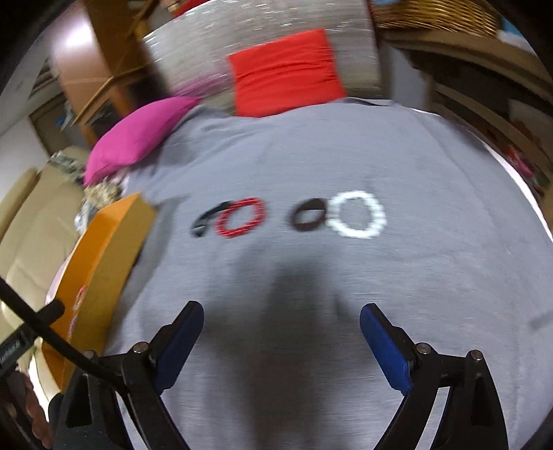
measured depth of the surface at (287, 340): 163 millimeters.
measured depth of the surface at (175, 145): 510 millimeters.
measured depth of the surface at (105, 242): 379 millimeters.
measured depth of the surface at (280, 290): 193 millimeters.
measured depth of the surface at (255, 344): 167 millimeters.
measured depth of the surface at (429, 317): 138 millimeters.
